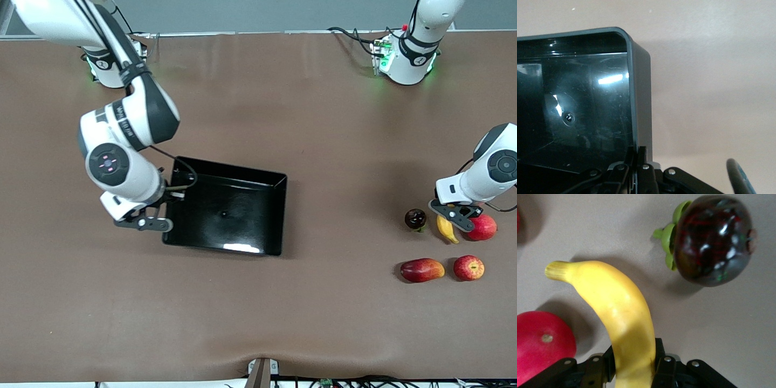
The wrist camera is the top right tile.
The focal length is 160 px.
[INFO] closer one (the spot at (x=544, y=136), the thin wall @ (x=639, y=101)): the thin wall @ (x=639, y=101)
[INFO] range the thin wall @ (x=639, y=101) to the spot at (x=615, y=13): 0.201 m
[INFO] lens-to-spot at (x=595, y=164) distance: 0.287 m
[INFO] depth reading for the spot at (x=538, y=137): 0.311 m
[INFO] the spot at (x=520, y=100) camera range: 0.296 m
